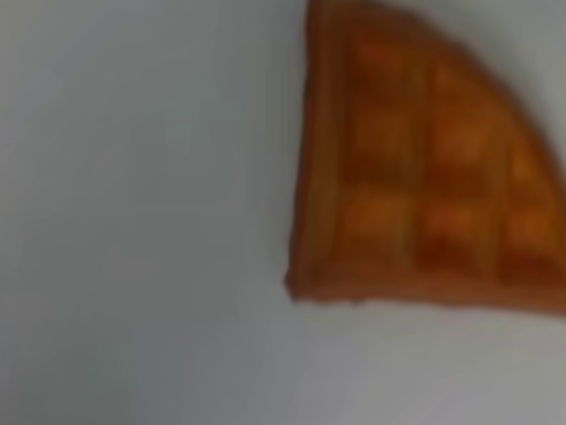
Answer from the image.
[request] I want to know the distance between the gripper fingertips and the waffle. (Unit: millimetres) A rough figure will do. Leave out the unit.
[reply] 155
